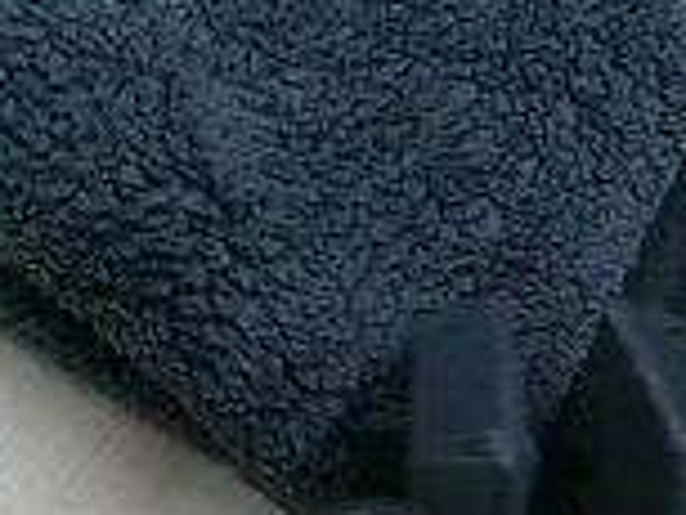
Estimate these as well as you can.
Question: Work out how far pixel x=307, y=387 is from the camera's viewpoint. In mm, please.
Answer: Depth: 95 millimeters.

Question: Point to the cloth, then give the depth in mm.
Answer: x=235, y=118, 103 millimeters

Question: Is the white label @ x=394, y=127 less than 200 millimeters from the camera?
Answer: No white label in view, so I can't say.

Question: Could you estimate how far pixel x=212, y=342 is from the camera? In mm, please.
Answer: I'd estimate 94 millimeters.

